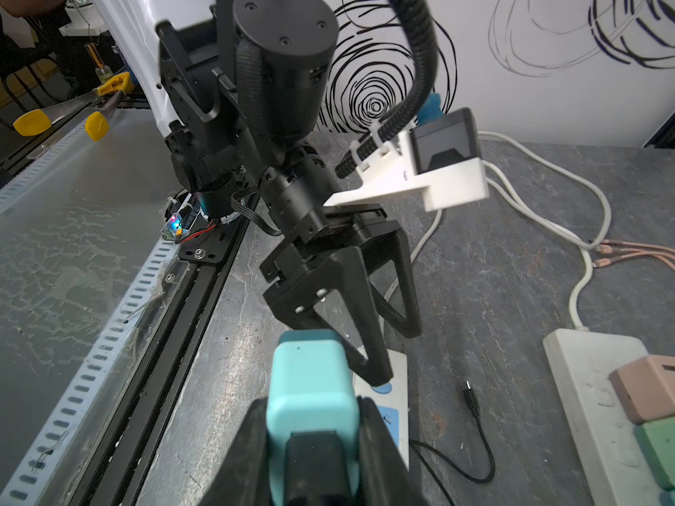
**Question:** How far back from the lens is the surface at 96,233? A rough figure will do. Reply in plain English.
**Answer:** Roughly 42 centimetres from the viewpoint.

**Question:** When you look at this photo, can you tell me which of the two, the surface at 565,39 or the surface at 414,128, is positioned farther away from the camera that took it? Reply in plain English.
**Answer:** Looks like the surface at 565,39.

**Question:** please estimate depth for the surface at 566,55
A rough figure will do. Reply in plain English.
**Answer:** Looks like 52 centimetres.

**Question:** Please determine whether the surface at 365,188 is closer to the camera than the surface at 173,256. Write 1 for yes and 0 for no.
**Answer:** 1

**Question:** Can you tell how far the surface at 306,225 is from the camera? A rough figure will do. Reply in plain English.
**Answer:** Depth: 17 centimetres.

**Question:** What distance separates the surface at 565,39 from the surface at 365,188? A rough figure will do. Reply in plain English.
**Answer:** My estimate is 57 centimetres.

